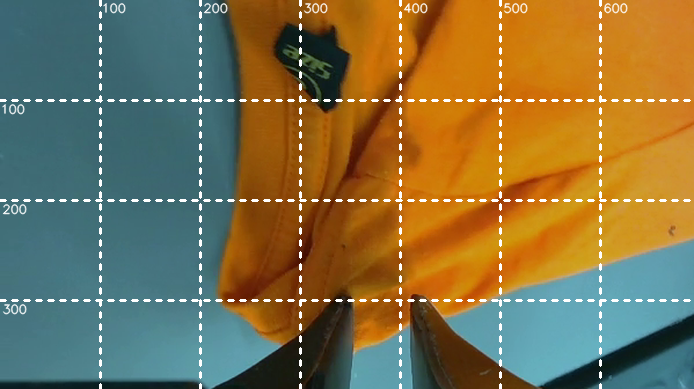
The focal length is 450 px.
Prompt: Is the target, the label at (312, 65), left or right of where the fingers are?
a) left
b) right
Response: a

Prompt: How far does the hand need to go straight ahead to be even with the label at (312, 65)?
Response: 0.9 centimeters

